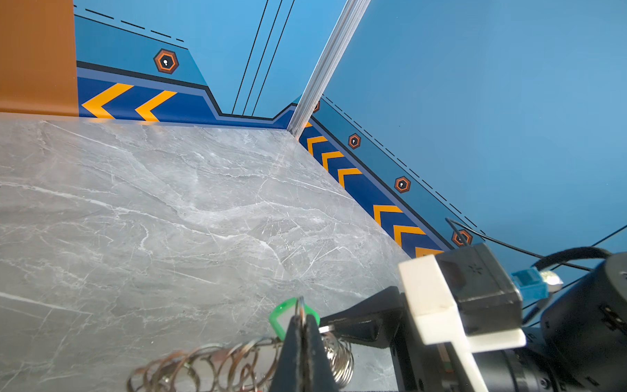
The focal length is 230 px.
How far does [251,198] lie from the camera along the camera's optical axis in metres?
0.47

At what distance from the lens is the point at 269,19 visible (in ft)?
1.80

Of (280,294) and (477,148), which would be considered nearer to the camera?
(280,294)

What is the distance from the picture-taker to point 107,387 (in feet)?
0.65

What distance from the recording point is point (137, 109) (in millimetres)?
473

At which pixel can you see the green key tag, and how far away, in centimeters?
(277,316), 10.6 centimeters

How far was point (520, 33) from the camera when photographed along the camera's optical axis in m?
0.51

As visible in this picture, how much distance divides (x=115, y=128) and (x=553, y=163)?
0.88 meters

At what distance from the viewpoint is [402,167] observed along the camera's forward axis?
68.7 cm

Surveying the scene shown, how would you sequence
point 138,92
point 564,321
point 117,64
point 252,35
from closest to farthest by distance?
point 564,321
point 117,64
point 138,92
point 252,35

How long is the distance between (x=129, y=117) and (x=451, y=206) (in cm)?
79.1

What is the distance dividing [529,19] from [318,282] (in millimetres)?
659

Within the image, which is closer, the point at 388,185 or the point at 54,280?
the point at 54,280

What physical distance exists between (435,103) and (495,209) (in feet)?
0.93

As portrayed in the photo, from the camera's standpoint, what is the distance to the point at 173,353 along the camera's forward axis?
23.9cm

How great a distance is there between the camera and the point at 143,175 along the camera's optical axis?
1.226 ft

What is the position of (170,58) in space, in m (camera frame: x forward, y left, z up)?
(0.457, 0.291, 0.259)

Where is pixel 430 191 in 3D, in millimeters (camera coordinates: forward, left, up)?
(657, -321, 11)
